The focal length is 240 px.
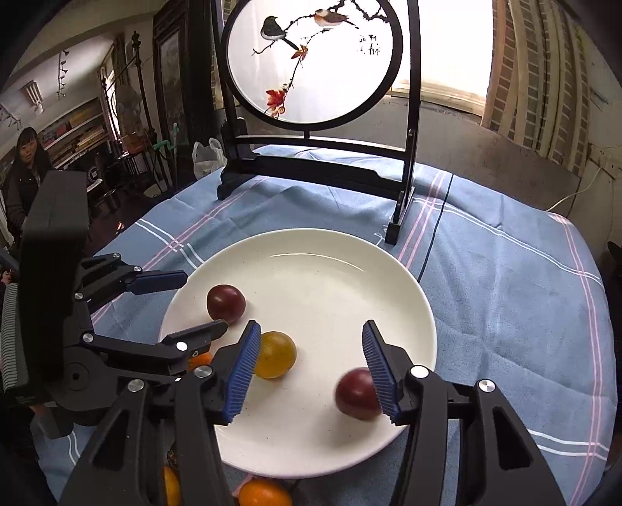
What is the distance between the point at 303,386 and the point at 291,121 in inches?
14.69

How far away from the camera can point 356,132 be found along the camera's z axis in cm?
95.5

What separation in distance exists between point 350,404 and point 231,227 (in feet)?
0.984

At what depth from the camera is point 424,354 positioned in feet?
0.557

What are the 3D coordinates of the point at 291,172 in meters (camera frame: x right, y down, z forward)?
(-0.038, -0.167, 0.408)

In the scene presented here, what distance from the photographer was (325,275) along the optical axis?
0.265 meters

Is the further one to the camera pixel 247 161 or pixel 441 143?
pixel 441 143

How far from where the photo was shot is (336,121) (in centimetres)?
31.2

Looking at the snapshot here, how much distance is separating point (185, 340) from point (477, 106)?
1045 millimetres

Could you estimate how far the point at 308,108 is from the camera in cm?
31.6

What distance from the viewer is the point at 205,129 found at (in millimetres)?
1248

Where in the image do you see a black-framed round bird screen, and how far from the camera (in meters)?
[315, 62], 0.257 meters

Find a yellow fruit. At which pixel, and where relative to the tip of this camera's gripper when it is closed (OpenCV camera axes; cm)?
[274,354], offset (-3.0, 3.2, 4.3)

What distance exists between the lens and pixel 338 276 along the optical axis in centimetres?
26.1

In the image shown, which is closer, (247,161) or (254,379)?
(254,379)

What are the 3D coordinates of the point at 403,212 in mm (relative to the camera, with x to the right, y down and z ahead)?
(130, -75, 321)

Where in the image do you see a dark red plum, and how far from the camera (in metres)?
(226, 304), 0.210 metres

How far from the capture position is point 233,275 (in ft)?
0.883

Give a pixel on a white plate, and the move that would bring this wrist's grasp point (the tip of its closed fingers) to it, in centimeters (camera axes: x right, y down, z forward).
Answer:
(311,249), offset (-0.2, -5.5, 15.2)

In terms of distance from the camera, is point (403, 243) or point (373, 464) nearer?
point (373, 464)

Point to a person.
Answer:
(23, 171)

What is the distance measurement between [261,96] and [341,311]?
360 mm
